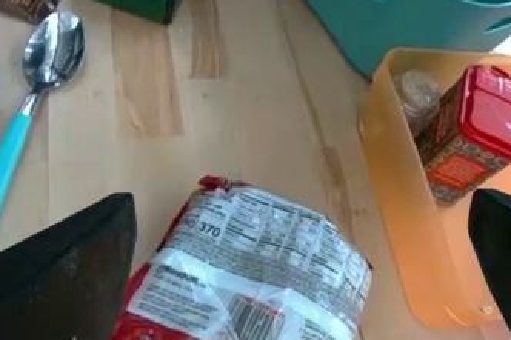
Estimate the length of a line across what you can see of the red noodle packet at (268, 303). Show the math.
Actual size ≈ 11.6 cm
Endpoints: (154, 257), (354, 338)
Apparent size = √((354 − 154)² + (338 − 257)²) = 216 px
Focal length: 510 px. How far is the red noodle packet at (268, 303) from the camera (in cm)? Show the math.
Depth = focal length × actual size ÷ apparent size = 510 × 11.6 ÷ 216 = 27.4 cm
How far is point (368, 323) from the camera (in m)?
0.32
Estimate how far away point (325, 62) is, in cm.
42.0
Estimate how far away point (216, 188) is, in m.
0.30
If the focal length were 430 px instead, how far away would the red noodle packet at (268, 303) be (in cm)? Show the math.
Depth = focal length × actual size ÷ apparent size = 430 × 11.6 ÷ 216 = 23.1 cm
